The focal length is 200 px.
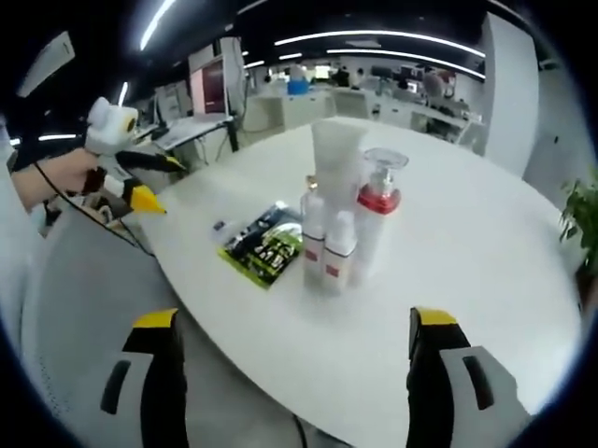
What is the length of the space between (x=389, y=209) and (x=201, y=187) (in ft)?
1.601

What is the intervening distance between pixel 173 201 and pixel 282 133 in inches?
22.09

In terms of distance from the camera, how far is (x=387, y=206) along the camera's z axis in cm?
16.6

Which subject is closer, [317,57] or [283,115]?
[283,115]

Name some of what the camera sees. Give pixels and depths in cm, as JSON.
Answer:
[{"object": "skincare bottles", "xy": [341, 224], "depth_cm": 17.5}]

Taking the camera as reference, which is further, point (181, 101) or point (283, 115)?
point (181, 101)

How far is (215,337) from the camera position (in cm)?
20.1

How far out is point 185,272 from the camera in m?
0.282

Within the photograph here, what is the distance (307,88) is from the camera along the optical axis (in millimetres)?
2590

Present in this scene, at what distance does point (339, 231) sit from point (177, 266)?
0.274 meters

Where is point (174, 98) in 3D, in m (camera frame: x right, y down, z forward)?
(-2.933, -3.063, 3.365)

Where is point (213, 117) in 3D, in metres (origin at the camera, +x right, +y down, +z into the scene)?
(-0.309, -0.406, 0.617)

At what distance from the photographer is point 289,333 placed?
0.672 feet

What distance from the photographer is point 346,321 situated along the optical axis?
0.210m

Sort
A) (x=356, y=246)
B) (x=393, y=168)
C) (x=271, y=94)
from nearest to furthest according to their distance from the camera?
(x=393, y=168), (x=356, y=246), (x=271, y=94)

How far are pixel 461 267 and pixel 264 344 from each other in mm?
316

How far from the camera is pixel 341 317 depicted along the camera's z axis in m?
0.214

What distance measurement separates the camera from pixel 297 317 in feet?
0.723
